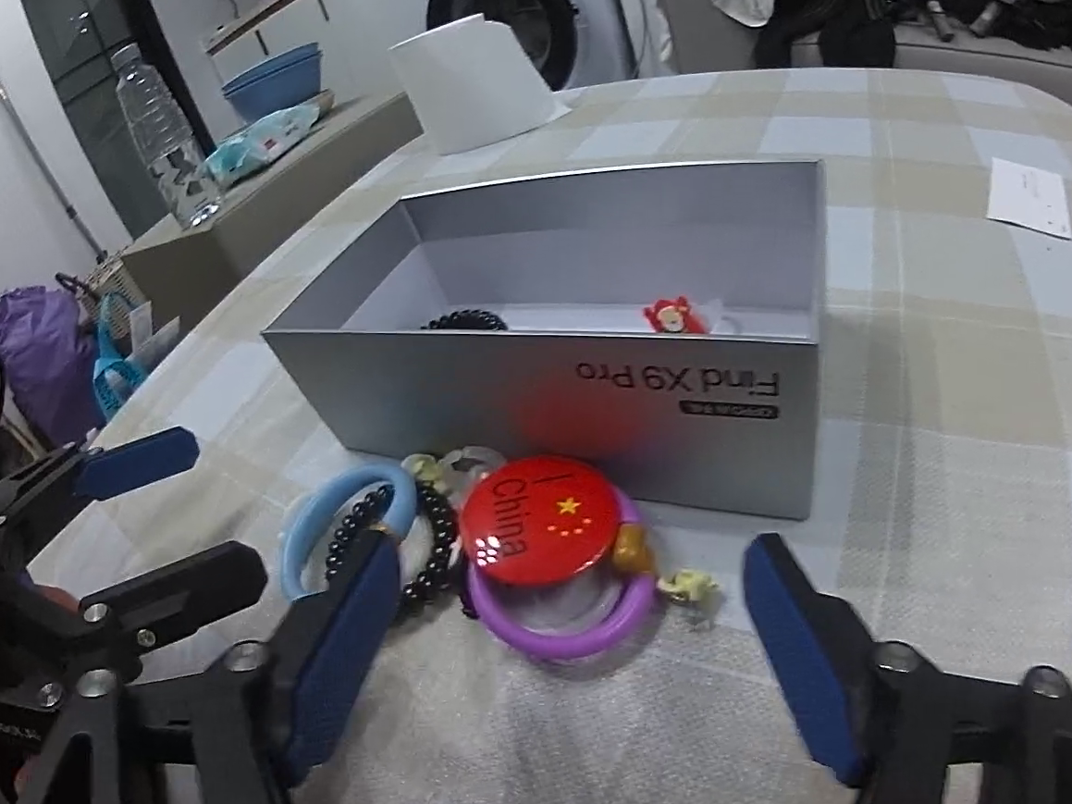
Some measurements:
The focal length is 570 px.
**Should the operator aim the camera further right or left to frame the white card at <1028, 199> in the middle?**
Right.

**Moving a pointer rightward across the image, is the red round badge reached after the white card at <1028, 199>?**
No.

